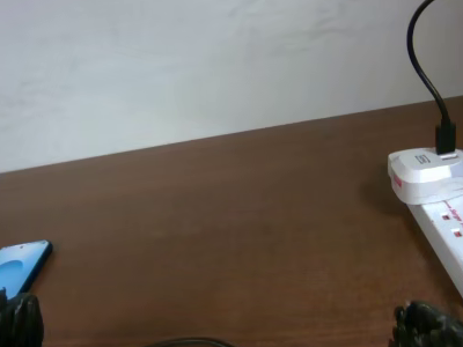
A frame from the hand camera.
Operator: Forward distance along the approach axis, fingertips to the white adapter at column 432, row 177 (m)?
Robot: roughly 0.228 m
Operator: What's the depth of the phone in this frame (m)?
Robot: roughly 0.405 m
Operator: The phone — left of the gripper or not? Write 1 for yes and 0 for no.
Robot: 1
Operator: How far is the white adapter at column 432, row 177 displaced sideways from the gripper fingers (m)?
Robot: right: 0.180 m
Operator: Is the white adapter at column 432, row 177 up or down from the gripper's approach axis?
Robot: down
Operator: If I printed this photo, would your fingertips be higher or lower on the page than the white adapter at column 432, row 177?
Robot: lower
